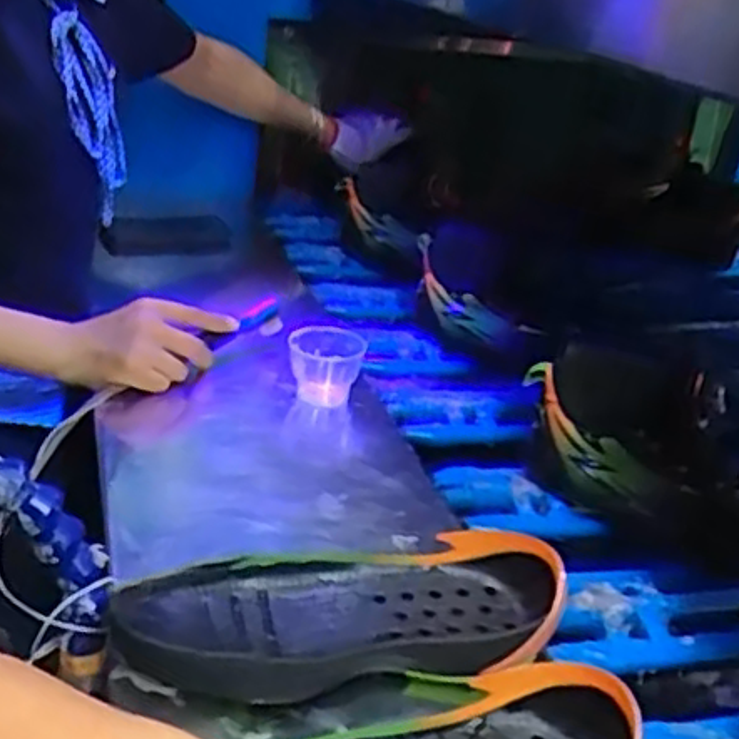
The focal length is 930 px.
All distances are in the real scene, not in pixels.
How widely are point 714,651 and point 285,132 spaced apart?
879 millimetres

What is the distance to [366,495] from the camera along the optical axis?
671mm

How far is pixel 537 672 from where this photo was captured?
458 millimetres

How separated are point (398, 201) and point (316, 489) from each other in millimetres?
579

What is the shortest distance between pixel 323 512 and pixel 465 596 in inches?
5.35

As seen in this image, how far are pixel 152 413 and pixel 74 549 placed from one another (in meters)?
0.291

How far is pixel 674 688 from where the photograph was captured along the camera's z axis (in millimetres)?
611

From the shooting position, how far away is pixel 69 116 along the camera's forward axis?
773 mm

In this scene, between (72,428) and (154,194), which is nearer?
(72,428)

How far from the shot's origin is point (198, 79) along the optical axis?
111.0 cm

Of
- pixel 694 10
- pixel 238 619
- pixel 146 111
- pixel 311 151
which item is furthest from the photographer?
pixel 311 151

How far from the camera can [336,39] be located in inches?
49.48

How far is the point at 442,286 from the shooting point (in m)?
0.981

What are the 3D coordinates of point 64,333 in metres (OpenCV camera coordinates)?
(-0.248, -0.029, 0.748)

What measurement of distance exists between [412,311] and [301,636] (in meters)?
0.644

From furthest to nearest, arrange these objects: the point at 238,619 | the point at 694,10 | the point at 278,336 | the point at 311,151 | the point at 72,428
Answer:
1. the point at 311,151
2. the point at 278,336
3. the point at 72,428
4. the point at 694,10
5. the point at 238,619

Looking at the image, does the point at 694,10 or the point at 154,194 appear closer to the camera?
the point at 694,10

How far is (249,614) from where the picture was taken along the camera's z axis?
52.1 cm

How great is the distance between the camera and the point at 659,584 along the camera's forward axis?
695 millimetres

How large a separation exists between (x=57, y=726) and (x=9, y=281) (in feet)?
1.912

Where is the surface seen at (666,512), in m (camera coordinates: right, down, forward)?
(0.227, 0.110, 0.728)

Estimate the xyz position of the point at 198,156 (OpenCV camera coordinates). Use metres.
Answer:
(-0.213, -0.264, 1.149)

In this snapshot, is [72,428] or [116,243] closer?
[72,428]
